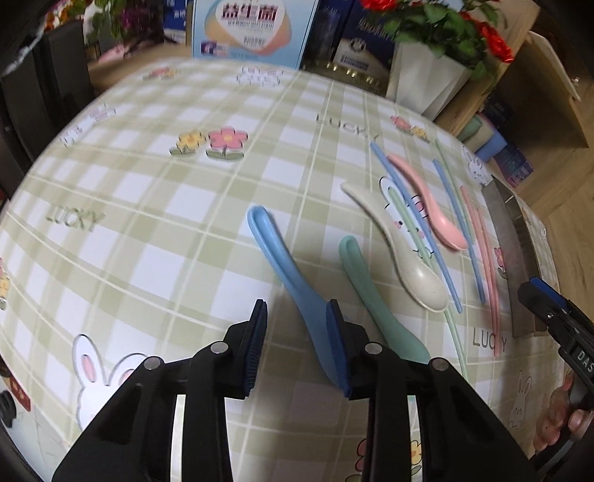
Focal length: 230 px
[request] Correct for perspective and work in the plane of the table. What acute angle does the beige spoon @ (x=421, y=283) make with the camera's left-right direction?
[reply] 59 deg
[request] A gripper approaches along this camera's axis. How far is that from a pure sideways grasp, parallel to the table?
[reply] 59 deg
